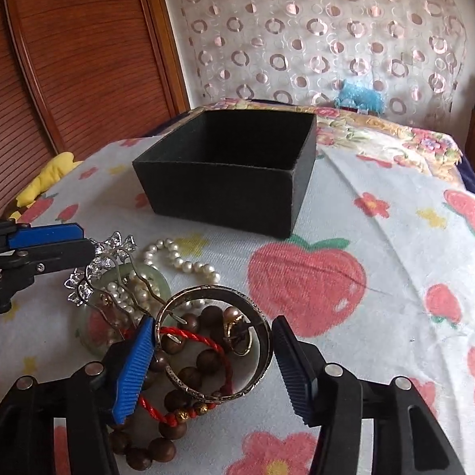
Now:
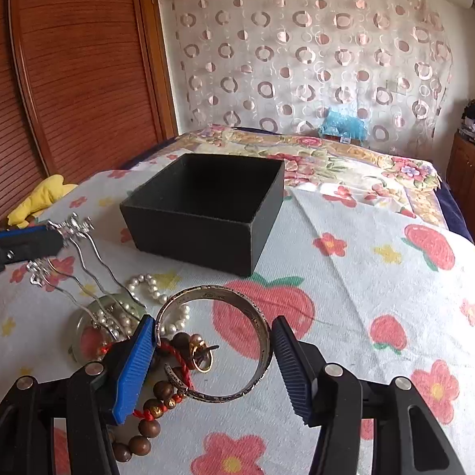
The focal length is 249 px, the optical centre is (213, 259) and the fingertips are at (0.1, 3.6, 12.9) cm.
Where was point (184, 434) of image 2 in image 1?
[218, 435]
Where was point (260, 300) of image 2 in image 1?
[303, 266]
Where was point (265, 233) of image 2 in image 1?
[303, 189]
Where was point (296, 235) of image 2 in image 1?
[334, 195]
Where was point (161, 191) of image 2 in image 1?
[180, 148]
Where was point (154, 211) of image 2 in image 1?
[174, 164]
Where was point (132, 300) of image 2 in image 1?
[151, 269]
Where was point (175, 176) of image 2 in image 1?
[194, 134]
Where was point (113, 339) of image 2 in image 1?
[127, 318]
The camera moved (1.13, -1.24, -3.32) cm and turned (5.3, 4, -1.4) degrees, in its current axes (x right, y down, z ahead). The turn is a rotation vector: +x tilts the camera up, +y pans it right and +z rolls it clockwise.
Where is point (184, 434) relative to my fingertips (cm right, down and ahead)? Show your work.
Same point in image 1: (218, 435)
Lens distortion: too large to triangulate
Depth ≈ 12.5 cm
Right of the camera ≈ -1.8 cm
Down from the camera ≈ 10.8 cm
From the fingertips = (right, down, depth) - fingertips = (-1.8, 10.8, 12.5) - (0.1, 3.6, 12.9) = (-1.9, 7.2, -0.4) cm
Would closing now pinch that exact spot? no
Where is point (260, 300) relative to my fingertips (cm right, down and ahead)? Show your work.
Same point in image 1: (303, 266)
Lens distortion: too large to triangulate
Depth ≈ 19.4 cm
Right of the camera = (x - centre x) * depth / focal length = (260 - 213) * 19.4 / 249 = 3.7 cm
Down from the camera = (y - centre y) * depth / focal length = (300 - 259) * 19.4 / 249 = 3.2 cm
From the fingertips = (right, down, depth) - fingertips = (3.7, 3.2, 19.4) - (0.1, 3.6, 12.9) = (3.6, -0.4, 6.5) cm
Would closing now pinch that exact spot? no
